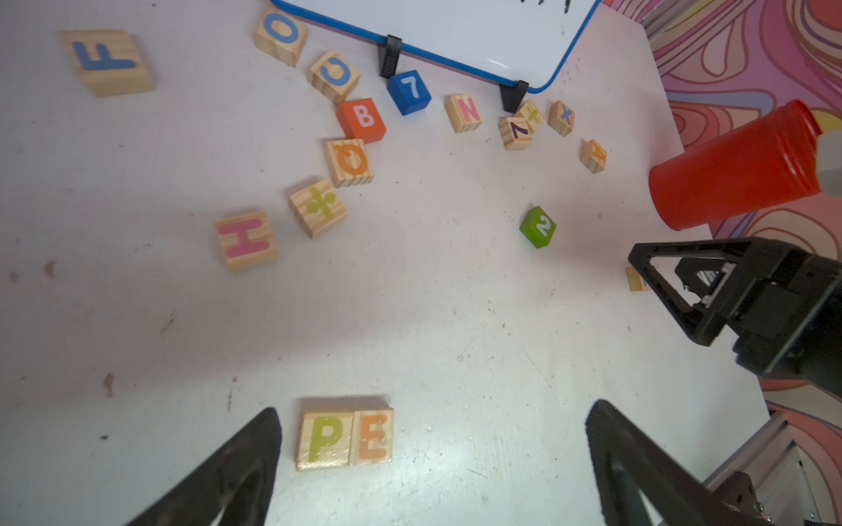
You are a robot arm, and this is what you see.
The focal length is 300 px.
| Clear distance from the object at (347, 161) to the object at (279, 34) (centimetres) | 6.6 |
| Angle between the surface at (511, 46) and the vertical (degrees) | 28 |
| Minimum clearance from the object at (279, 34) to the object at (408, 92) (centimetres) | 7.0 |
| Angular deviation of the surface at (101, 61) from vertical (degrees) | 88 |
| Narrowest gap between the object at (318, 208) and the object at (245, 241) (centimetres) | 1.8 |
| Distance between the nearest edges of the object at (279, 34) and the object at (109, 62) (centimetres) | 7.2 |
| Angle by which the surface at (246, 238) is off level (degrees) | 1 |
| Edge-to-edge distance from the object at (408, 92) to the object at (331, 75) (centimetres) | 3.1 |
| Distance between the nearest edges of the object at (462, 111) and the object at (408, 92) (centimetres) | 2.6 |
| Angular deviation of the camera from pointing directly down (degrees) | 29 |
